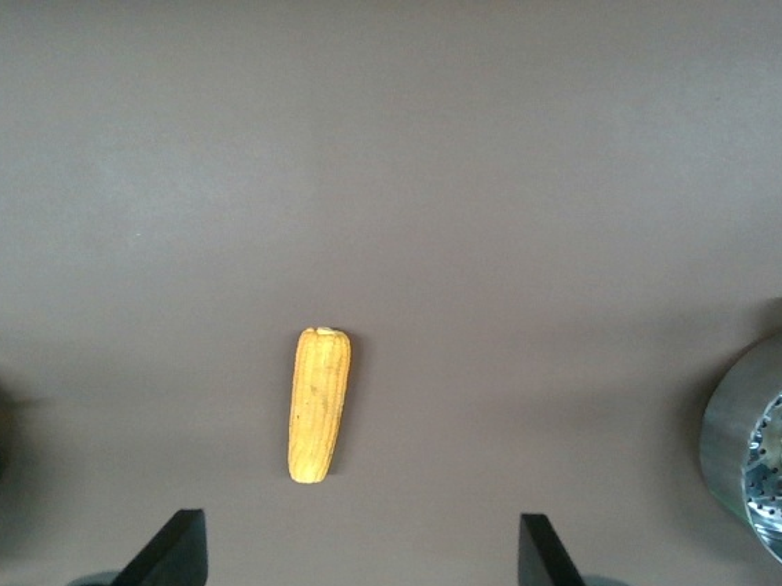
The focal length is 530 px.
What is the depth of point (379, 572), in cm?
58.1
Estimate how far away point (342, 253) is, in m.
0.517
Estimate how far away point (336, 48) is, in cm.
48.3
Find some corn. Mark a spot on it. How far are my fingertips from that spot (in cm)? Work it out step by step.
Where the fingertips would meet: pixel (367, 526), depth ≈ 16.4 cm
Corn: pixel (318, 403), depth ≈ 49.9 cm
Ahead = object depth - fingertip depth = 49.9 - 16.4 = 33.5 cm
Right of the fingertips ≈ -6.8 cm
Down from the fingertips ≈ 0.7 cm
Distance = √(ahead² + right² + down²) = √(33.5² + (-6.8)² + 0.7²) = 34.2 cm
